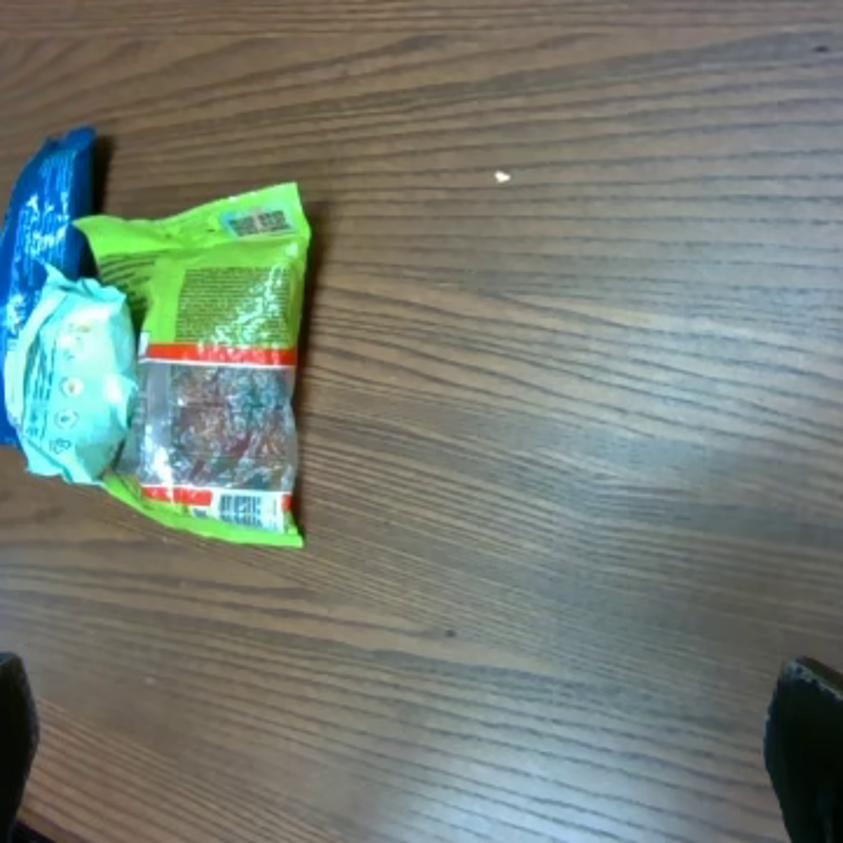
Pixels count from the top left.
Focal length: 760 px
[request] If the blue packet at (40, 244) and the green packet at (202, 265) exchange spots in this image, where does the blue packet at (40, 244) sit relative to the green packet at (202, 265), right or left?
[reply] Right.
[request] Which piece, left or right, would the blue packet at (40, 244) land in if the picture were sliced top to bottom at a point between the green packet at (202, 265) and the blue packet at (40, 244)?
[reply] Left.
